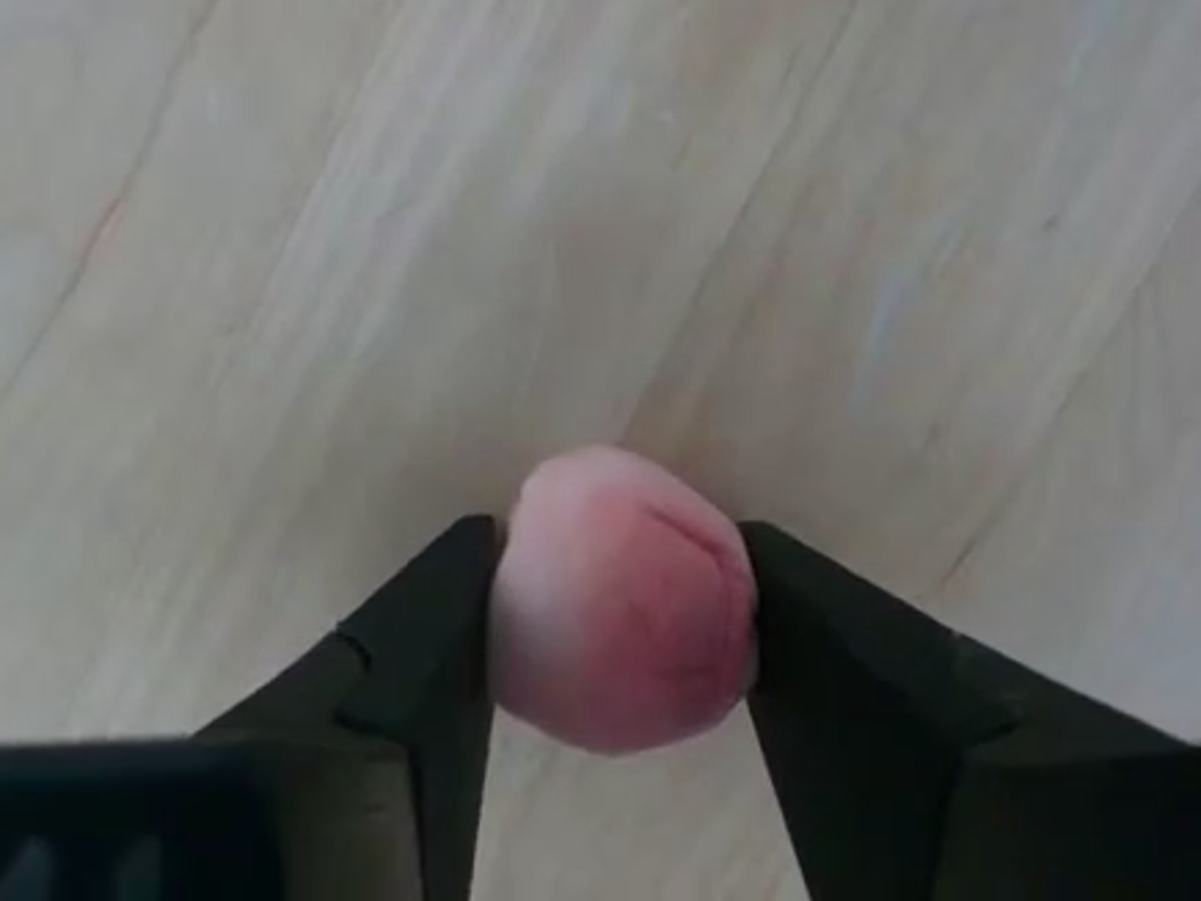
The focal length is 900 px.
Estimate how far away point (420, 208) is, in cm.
10.2
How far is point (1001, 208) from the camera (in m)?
0.10
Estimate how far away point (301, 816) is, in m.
0.04
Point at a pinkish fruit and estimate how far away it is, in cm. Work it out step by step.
Location: (623, 599)
Opposite edges: (622, 450), (622, 753)
Apparent size = 753 - 450 = 303 px
Actual size ≈ 3.0 cm
Depth = focal length · actual size / apparent size = 900 · 3.0 / 303 = 8.9 cm
